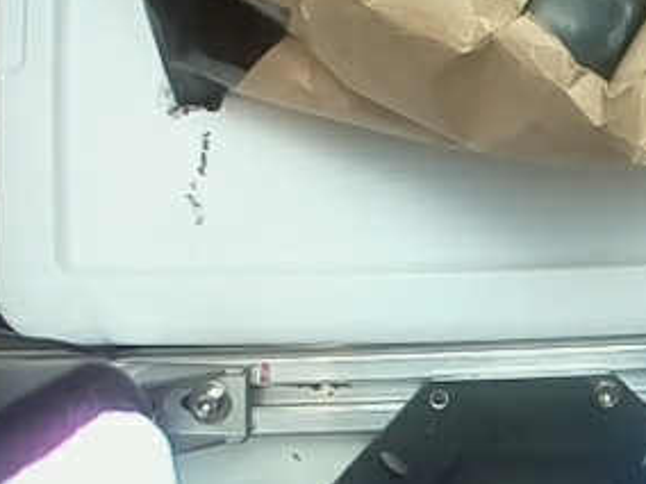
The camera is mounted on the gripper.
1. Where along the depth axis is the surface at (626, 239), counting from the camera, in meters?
0.289 m
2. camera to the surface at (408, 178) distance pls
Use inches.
11.8 in
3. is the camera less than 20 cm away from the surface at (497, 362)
no
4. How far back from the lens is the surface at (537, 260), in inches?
11.6 in
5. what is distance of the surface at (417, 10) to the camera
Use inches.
7.3 in
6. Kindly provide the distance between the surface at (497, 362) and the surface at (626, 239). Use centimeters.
7.2 cm
